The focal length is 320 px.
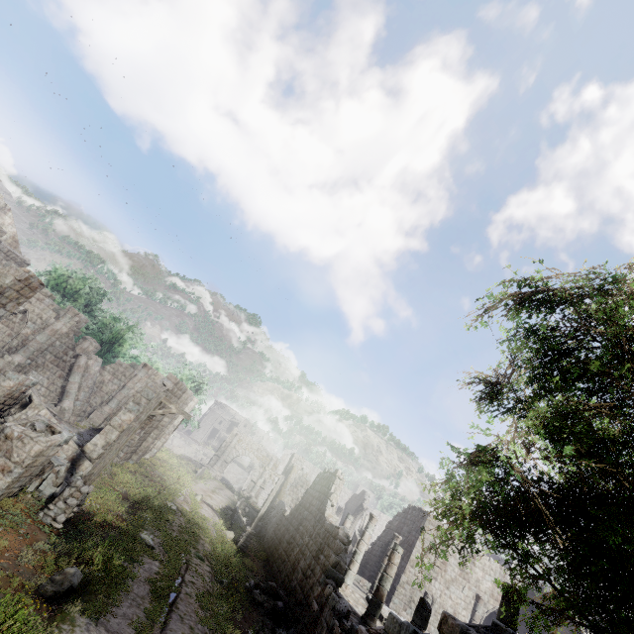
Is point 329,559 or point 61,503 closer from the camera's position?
point 61,503

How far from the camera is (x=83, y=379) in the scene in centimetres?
2253

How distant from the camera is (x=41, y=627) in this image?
245 inches

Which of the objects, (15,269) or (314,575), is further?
(314,575)

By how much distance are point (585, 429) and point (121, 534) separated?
15.0 meters

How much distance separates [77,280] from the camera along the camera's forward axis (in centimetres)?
3831

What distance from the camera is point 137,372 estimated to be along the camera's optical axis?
28.0 metres

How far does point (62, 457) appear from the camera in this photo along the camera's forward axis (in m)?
13.1

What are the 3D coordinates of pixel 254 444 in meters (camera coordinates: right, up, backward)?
(-8.28, -16.75, -41.72)

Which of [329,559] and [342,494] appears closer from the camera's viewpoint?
[329,559]

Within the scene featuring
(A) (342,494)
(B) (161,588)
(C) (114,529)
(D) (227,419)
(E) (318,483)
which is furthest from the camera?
(D) (227,419)

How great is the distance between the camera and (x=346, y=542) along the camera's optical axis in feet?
46.6

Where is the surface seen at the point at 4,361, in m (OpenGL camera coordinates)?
(-20.98, -2.96, -21.28)

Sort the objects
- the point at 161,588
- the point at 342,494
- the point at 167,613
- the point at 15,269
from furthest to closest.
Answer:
1. the point at 342,494
2. the point at 15,269
3. the point at 161,588
4. the point at 167,613

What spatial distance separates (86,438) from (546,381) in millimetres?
25156

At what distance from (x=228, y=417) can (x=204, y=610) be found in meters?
71.4

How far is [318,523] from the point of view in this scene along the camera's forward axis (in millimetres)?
17250

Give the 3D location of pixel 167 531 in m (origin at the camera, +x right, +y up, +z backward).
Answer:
(-6.82, -9.81, -14.50)

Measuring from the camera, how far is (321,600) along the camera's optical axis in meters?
12.3

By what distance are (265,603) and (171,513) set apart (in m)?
6.39

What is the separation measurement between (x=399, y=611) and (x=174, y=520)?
58.3ft

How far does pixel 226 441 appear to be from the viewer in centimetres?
4134

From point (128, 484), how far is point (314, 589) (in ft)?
34.7
